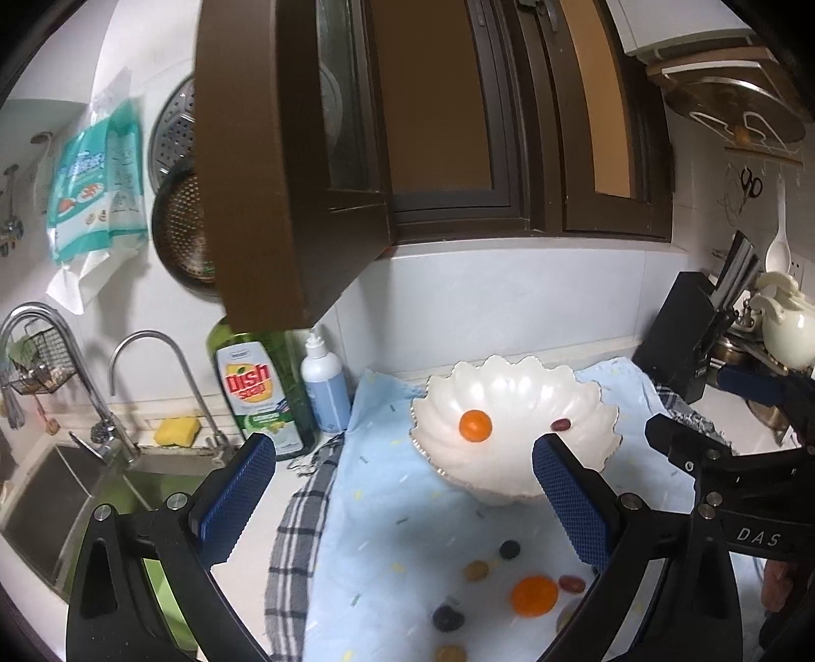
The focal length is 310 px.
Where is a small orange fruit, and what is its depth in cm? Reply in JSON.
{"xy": [473, 426], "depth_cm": 41.4}
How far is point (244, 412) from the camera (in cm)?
37.8
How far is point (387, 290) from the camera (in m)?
0.455
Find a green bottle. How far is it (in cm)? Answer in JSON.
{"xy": [255, 366], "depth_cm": 35.6}
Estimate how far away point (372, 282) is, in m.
0.447
